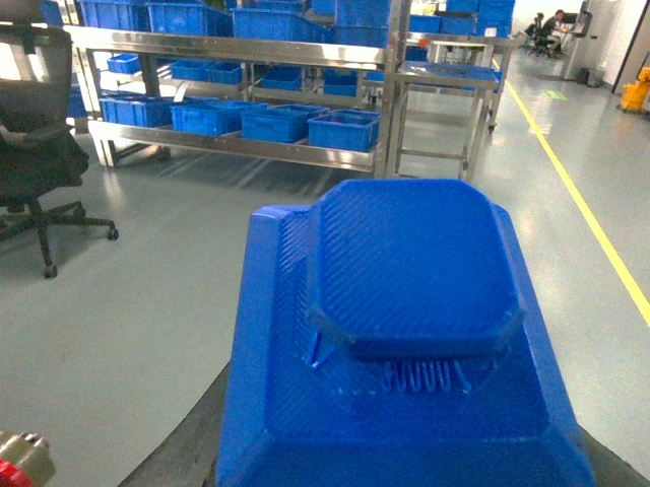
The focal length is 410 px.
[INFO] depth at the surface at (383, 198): 2.7 in
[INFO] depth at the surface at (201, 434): 2.6 in
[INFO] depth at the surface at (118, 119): 101.8 in
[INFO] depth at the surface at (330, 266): 2.5 in
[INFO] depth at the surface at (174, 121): 98.1 in
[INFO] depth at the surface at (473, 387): 2.4 in
